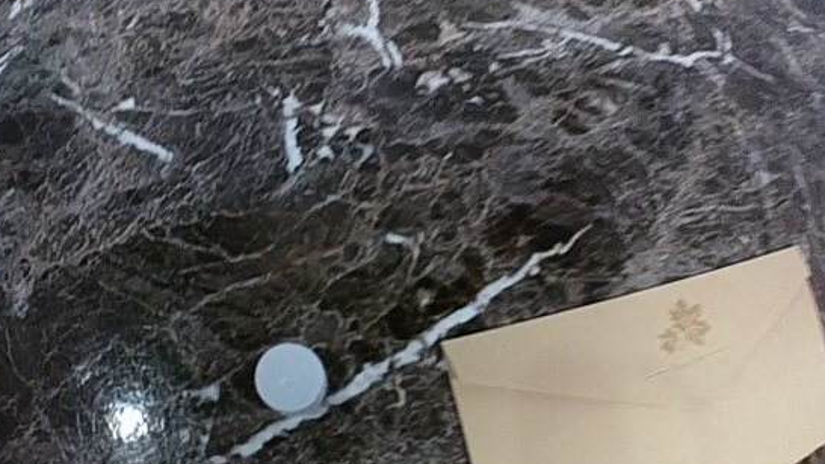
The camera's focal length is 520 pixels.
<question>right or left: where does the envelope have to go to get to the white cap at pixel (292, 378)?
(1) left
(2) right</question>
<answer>(1)</answer>
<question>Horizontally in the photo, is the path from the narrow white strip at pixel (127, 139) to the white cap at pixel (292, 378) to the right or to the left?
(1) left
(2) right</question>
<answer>(2)</answer>
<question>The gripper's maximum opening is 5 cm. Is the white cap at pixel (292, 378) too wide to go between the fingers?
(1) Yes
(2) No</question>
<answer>(2)</answer>
